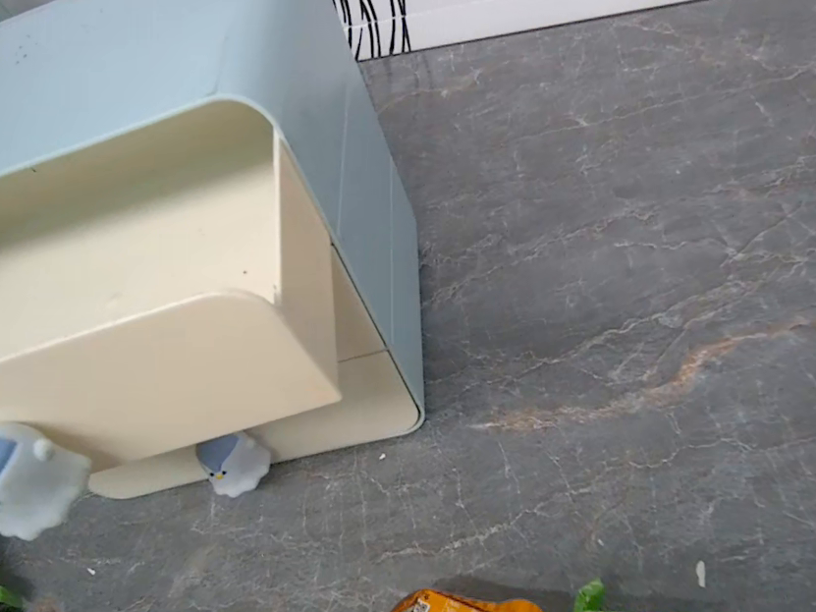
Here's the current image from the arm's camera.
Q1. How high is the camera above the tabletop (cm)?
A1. The lens's height over the tabletop is 24.2 cm.

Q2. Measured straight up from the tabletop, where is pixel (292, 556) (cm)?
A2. Pixel (292, 556) is 0.0 cm above the tabletop.

